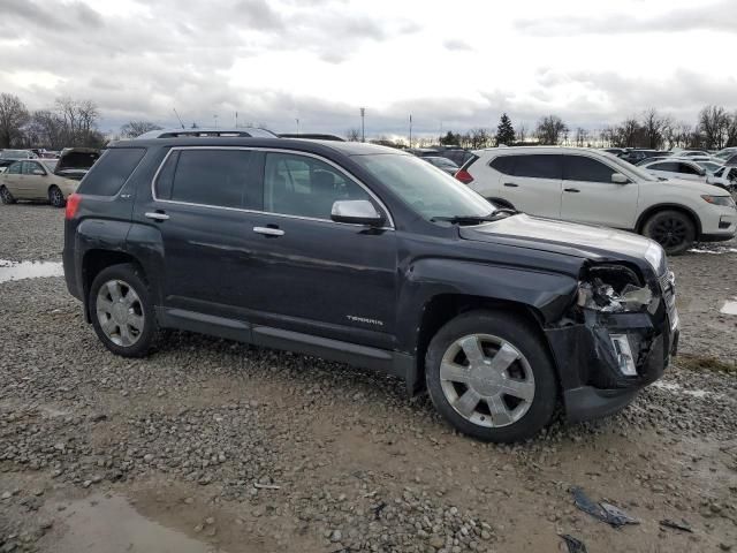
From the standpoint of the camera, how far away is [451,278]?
337 centimetres

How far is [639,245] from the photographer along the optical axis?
369 cm

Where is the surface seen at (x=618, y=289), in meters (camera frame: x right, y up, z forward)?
(1.46, -0.08, 3.39)

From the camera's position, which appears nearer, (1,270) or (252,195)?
(252,195)

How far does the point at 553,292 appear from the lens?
3111 millimetres

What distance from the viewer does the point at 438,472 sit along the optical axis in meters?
3.16

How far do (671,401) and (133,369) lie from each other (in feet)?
13.1

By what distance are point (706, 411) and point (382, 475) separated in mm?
2311

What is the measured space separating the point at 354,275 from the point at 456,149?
107 ft

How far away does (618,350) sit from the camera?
3.15 meters

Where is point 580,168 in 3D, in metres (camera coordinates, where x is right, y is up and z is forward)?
(3.64, 1.84, 9.94)

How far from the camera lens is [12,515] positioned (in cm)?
280

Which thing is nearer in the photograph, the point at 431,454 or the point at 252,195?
the point at 431,454

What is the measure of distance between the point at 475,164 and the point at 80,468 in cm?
876

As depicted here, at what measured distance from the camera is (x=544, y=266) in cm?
318

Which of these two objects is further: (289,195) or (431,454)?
(289,195)

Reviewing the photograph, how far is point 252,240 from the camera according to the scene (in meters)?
4.02

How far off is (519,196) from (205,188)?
7.01 metres

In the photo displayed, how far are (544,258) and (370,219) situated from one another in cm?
106

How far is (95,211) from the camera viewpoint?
4.73 metres

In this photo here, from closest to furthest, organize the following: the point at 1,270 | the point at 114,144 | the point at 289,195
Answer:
1. the point at 289,195
2. the point at 114,144
3. the point at 1,270

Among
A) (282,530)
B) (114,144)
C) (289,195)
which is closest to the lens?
(282,530)

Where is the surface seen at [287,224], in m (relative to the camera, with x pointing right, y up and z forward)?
(-0.55, 0.35, 3.93)
